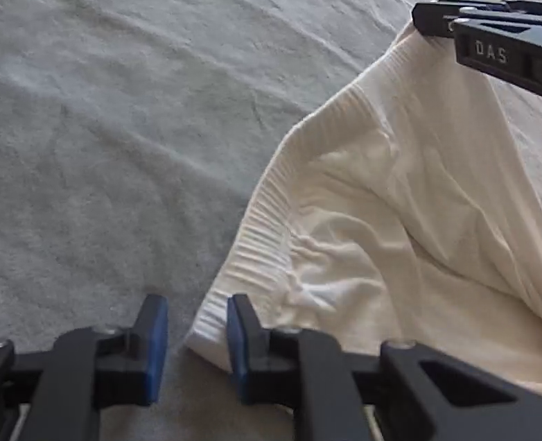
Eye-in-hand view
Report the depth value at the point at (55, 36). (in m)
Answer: About 0.190 metres.
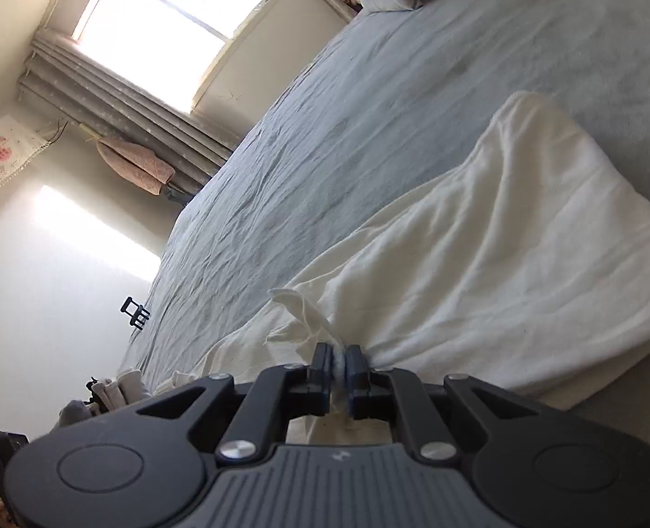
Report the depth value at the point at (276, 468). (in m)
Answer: About 0.051 metres.
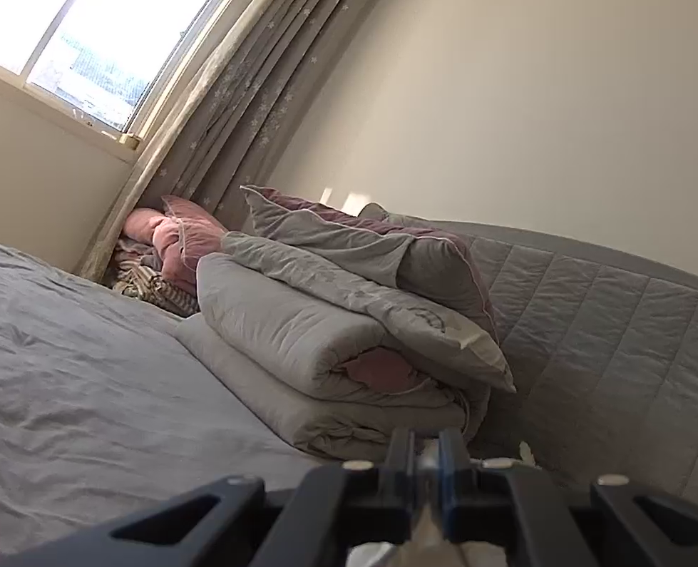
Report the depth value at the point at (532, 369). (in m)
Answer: About 1.210 metres.
